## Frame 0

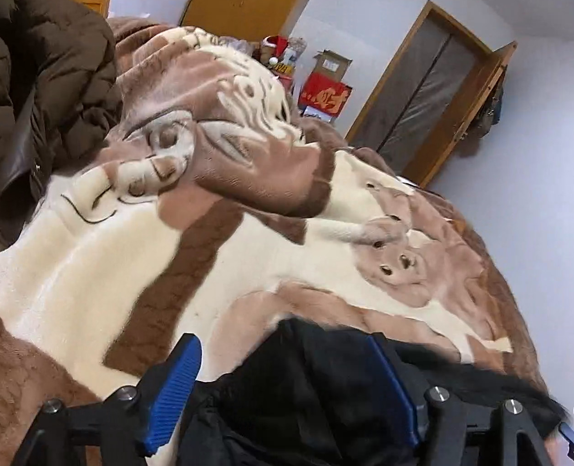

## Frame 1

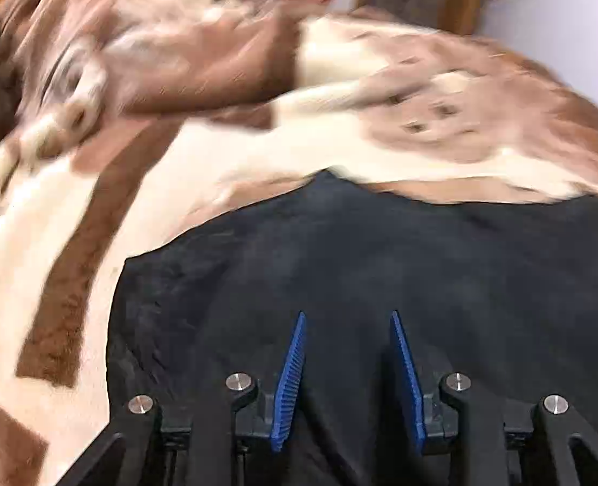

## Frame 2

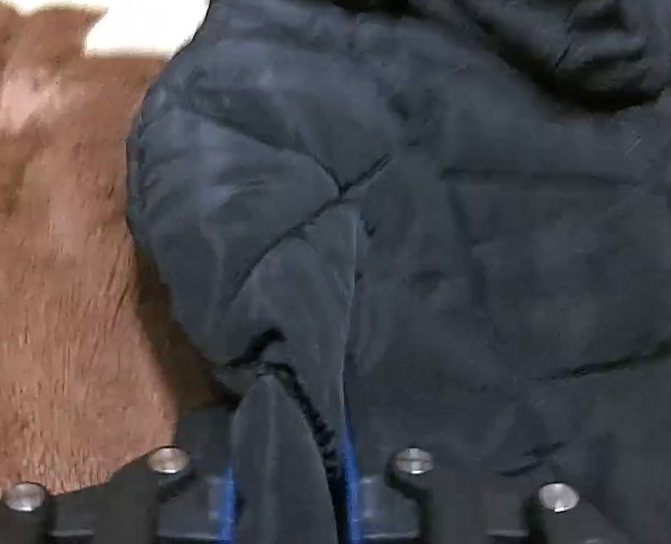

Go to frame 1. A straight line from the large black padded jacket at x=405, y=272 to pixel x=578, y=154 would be 20.3 in long.
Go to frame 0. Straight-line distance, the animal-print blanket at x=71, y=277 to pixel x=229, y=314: 8.1 in.
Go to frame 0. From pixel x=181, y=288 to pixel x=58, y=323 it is 6.4 in.
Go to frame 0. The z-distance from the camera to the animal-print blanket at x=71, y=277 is 9.9 in.
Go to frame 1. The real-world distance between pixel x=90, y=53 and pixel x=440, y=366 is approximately 20.6 in.
